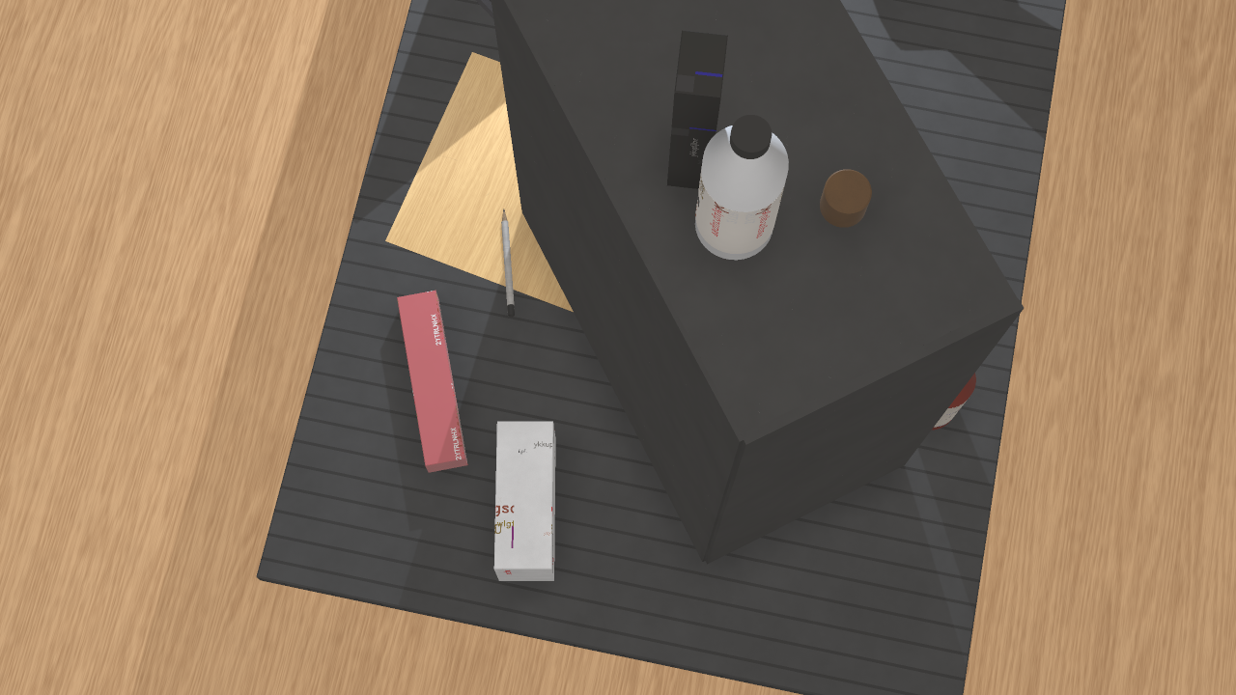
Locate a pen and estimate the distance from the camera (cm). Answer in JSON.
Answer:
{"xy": [507, 265], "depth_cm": 203.8}

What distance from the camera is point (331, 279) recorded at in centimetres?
285.2

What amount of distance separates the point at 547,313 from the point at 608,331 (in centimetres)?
23.3

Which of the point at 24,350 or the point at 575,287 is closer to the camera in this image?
the point at 575,287

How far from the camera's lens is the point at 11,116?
9.629 feet

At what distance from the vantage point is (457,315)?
2.029 meters

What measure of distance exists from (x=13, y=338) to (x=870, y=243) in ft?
6.099

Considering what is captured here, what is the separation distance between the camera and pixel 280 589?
2706 mm

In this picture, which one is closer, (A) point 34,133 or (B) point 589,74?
(B) point 589,74

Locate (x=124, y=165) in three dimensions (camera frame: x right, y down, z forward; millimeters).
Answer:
(-845, -311, 2910)

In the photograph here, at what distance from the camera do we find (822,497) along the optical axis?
74.45 inches

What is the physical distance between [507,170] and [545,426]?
0.358 m

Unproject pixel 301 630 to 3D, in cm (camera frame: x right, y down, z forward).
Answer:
(-50.0, 44.8, 268.7)

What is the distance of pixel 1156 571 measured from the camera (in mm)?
2716

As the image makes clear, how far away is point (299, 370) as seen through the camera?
9.212 ft

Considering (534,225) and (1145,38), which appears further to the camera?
(1145,38)

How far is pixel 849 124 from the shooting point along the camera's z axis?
56.96 inches

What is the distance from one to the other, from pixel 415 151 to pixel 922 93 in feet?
2.072
